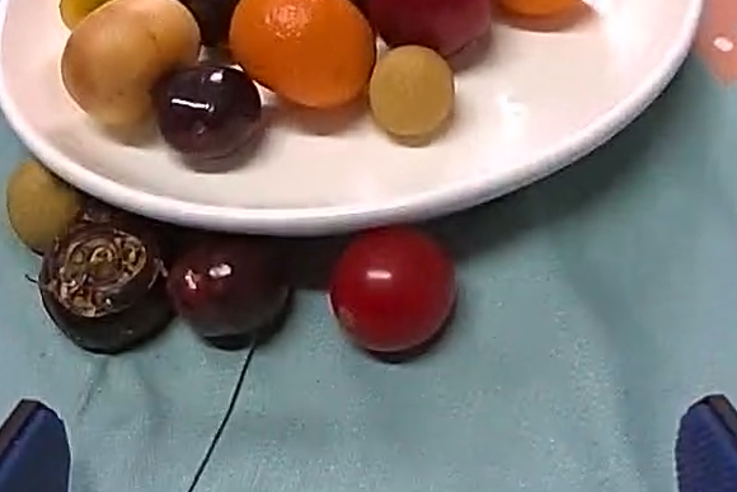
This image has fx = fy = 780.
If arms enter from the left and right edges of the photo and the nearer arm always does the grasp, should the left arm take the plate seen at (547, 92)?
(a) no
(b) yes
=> (a) no
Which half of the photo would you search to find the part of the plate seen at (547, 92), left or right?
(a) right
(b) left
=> (a) right
